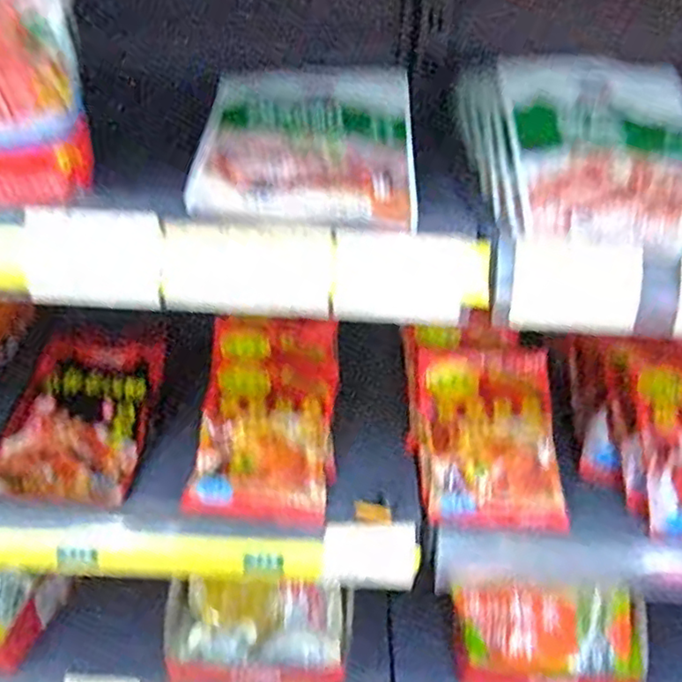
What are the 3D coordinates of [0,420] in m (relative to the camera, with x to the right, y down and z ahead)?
(-0.284, 0.067, 0.532)

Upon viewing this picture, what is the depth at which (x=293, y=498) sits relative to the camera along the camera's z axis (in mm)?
486

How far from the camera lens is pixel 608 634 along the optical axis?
2.052 ft

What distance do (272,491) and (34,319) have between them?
0.300 m

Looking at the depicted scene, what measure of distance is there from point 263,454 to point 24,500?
18.1 centimetres

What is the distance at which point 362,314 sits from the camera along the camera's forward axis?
355 millimetres

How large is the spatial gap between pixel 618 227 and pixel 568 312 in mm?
56

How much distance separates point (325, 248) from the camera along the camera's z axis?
34.0 centimetres

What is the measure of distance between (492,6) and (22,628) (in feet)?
2.265

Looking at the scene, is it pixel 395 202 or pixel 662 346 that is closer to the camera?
pixel 395 202

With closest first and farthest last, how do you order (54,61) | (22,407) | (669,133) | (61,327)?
(54,61)
(669,133)
(22,407)
(61,327)

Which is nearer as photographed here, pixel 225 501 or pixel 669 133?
pixel 669 133

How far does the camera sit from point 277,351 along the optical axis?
1.906 feet

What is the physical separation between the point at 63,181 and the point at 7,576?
46.1cm

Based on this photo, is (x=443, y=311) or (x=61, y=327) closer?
(x=443, y=311)

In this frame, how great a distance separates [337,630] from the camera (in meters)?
0.626

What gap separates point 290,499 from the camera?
486 millimetres

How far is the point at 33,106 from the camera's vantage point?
327mm

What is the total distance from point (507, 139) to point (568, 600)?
45.4 cm

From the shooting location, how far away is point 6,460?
1.638 feet

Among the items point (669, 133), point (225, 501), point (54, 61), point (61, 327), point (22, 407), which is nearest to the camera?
point (54, 61)

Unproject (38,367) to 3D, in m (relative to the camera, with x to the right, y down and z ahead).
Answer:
(-0.271, 0.024, 0.571)

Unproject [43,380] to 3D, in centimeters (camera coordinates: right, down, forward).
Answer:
(-26.2, 3.5, 56.2)
